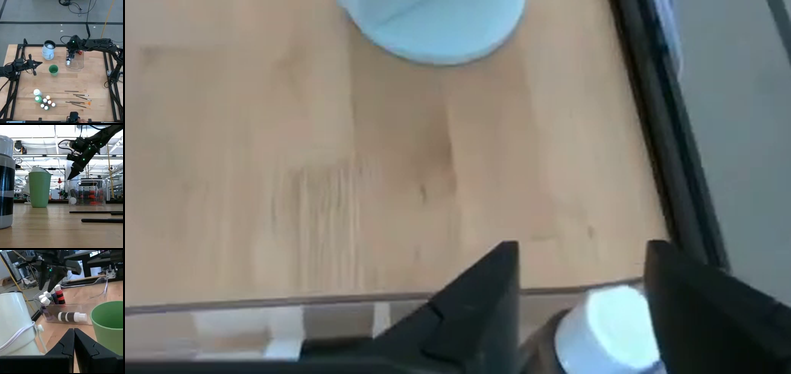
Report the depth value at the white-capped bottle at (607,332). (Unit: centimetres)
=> Approximately 14.8 cm.
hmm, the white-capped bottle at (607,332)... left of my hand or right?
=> Right.
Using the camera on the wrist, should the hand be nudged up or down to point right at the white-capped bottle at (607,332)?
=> Down.
